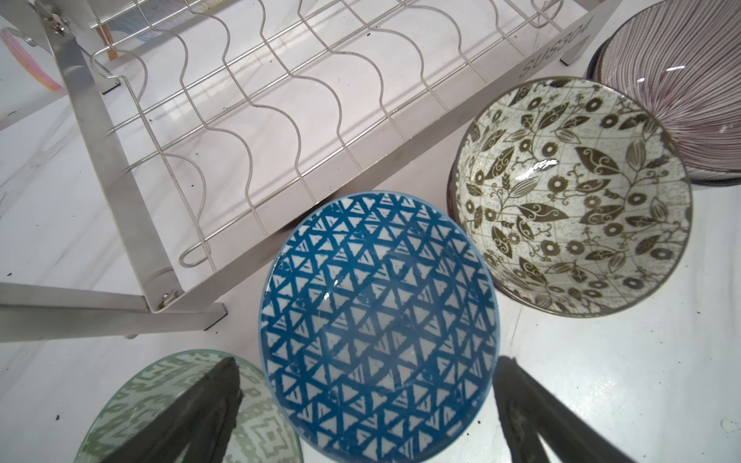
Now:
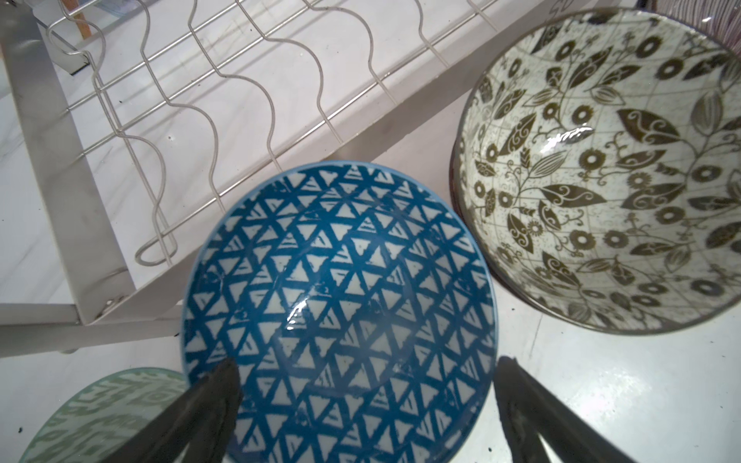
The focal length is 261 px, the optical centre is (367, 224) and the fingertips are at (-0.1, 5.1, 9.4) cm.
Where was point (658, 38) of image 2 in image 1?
[600, 99]
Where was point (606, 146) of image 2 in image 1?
[568, 174]
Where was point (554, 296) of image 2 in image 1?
[526, 290]
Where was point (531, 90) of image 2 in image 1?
[510, 130]
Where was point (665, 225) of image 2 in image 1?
[610, 237]
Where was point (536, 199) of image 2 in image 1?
[514, 214]
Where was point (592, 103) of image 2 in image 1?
[556, 140]
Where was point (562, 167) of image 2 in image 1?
[535, 189]
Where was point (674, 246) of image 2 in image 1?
[615, 253]
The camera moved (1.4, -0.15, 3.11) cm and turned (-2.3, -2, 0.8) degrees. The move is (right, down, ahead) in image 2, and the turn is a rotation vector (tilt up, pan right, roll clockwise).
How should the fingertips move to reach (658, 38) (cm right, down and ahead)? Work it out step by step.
In image 1: (600, 99)
Lens distortion: small
With the camera's turn undone = (600, 99) rotated by (2.3, 2, -0.8) degrees = (620, 78)
Parallax in y = 78 - 38 = 40 px
Pixels from centre = 78 - 224 = -146 px
Depth = (focal length × move down - pixels from centre × move ahead) / parallax = (261 × (-0.15) - (-146) × 3.11) / 40 = (-39.15 - (-454.06)) / 40 = 414.91 / 40 = 10.4 cm
Right of the camera ≈ 11.7 cm
Down from the camera ≈ -7.0 cm
Offset = (right, down, depth) - fingertips = (11.7, -7.0, 10.4) - (-0.1, 5.1, 9.4) = (11.8, -12.1, 1.0) cm
Between the fingers? no
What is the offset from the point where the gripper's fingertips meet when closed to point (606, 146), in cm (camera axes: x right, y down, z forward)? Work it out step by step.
In image 1: (568, 174)
Lens distortion: small
With the camera's turn undone = (568, 174) rotated by (2.3, 2, -0.8) degrees = (584, 158)
Parallax in x = 584 - 606 = -22 px
Pixels from centre = 584 - 367 = 217 px
Depth = (focal length × move right - pixels from centre × move ahead) / parallax = (261 × 1.4 - 217 × 3.11) / (-22) = (365.4 - 674.87) / (-22) = -309.47 / (-22) = 14.1 cm
Right of the camera ≈ 13.0 cm
Down from the camera ≈ -4.0 cm
Offset = (right, down, depth) - fingertips = (13.0, -4.0, 14.1) - (-0.1, 5.1, 9.4) = (13.1, -9.1, 4.7) cm
Between the fingers? no
